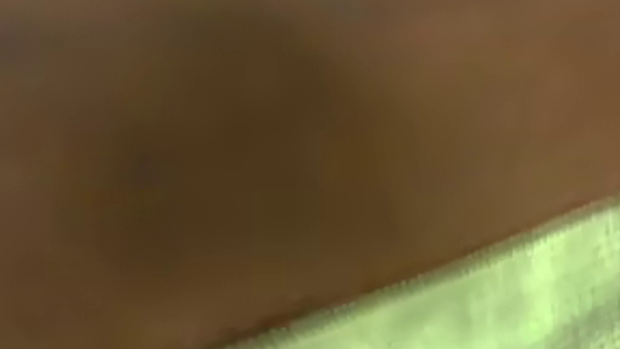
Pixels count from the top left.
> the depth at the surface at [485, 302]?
211 mm
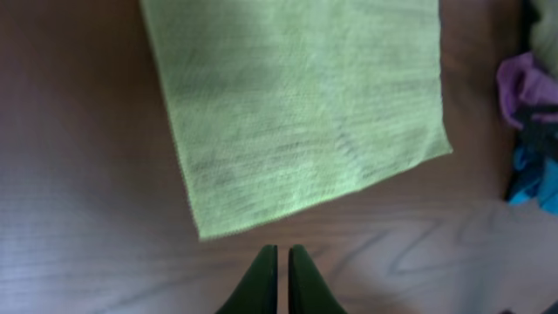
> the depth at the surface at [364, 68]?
262 mm
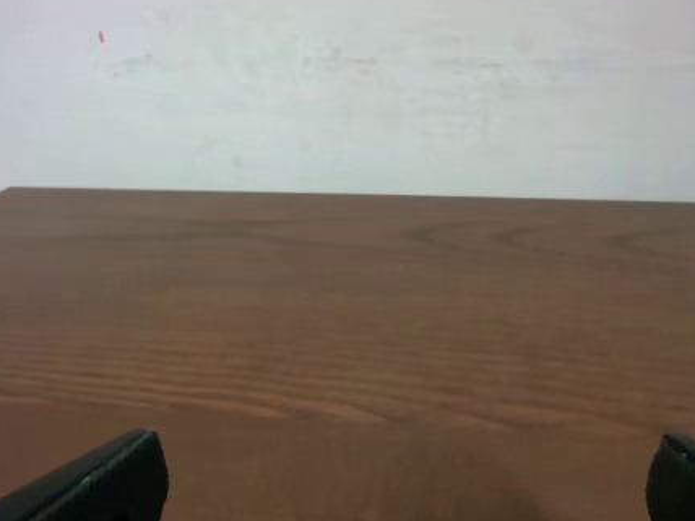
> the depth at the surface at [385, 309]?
426 mm
